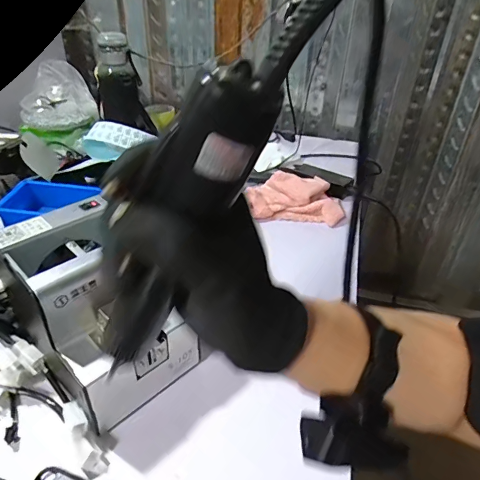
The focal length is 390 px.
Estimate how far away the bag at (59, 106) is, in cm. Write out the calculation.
Edges: (75, 67), (39, 137)
Physical size ≈ 19.1 cm
Size in the image = sqrt((75 - 39)^2 + (137 - 67)^2) = 79 px
Distance from the camera = focal length * physical size / size in the image = 390 * 19.1 / 79 = 94.3 cm
